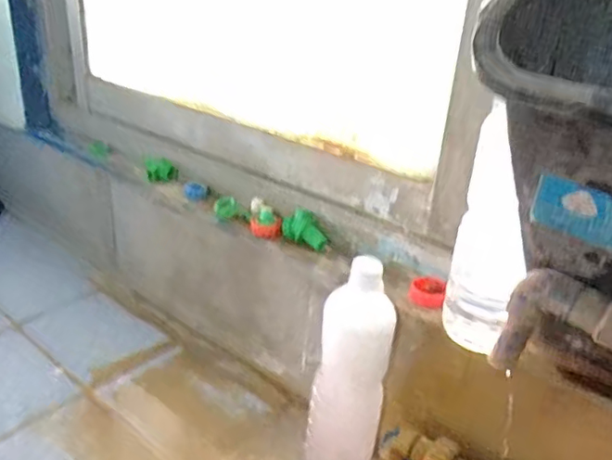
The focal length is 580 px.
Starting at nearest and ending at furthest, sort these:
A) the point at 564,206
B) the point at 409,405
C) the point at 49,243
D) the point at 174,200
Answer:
the point at 564,206 → the point at 409,405 → the point at 174,200 → the point at 49,243

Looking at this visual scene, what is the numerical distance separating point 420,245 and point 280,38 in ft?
1.98

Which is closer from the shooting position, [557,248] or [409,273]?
[557,248]

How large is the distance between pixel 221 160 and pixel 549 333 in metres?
0.50

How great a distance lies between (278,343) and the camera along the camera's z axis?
77.0 cm

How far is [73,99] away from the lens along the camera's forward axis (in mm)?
991

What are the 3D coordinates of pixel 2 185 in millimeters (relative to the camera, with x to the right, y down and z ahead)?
(-579, -84, 1105)

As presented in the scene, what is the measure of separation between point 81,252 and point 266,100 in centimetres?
44.5

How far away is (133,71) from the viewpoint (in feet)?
3.26

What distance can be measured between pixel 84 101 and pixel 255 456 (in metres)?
0.63

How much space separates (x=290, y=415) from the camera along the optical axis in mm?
751

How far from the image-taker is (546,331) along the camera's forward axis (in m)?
0.52

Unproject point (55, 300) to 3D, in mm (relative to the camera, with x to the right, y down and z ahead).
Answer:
(-422, 118, 975)

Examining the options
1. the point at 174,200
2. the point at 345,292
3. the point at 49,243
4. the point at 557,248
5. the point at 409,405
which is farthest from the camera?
the point at 49,243

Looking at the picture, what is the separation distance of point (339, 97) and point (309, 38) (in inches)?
4.98

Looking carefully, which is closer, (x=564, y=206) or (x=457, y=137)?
(x=564, y=206)

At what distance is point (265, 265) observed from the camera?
70.5 centimetres

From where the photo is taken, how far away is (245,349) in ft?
2.69

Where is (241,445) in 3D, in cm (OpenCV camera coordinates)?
(-7.8, 25.9, 69.7)

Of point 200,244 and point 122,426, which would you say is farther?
point 200,244

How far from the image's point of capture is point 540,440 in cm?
55.4

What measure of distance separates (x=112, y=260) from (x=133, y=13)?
41.0 cm

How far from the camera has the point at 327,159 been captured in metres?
0.71
